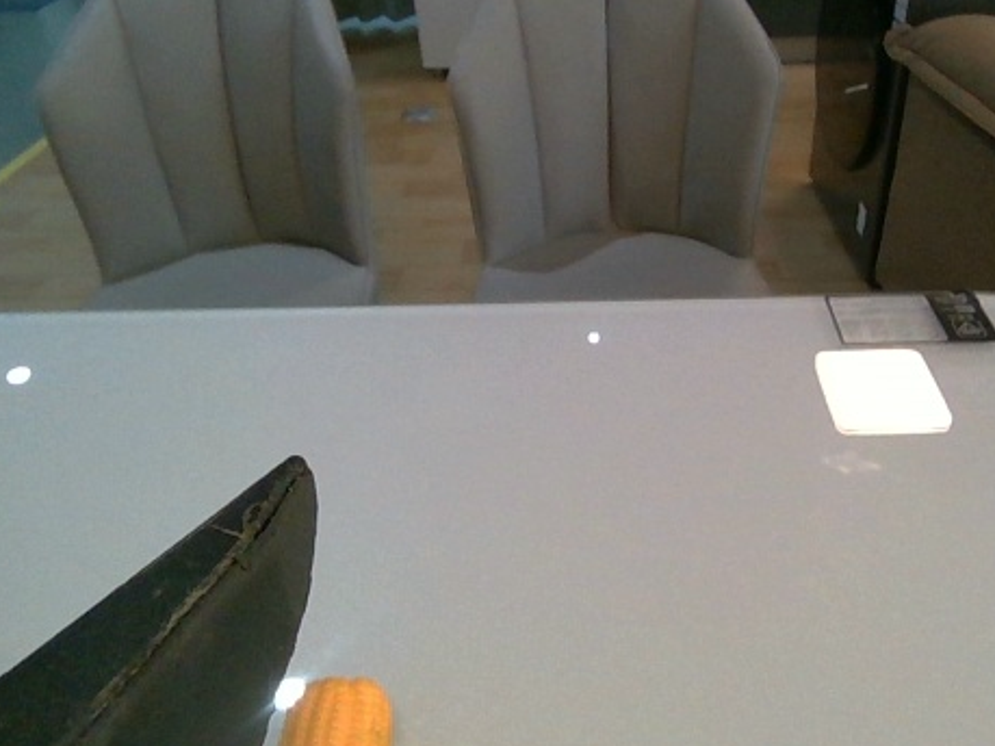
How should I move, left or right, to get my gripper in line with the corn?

Going by the photo, left.

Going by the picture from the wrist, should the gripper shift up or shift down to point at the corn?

Go down.

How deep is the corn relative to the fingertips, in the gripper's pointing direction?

152 millimeters forward.

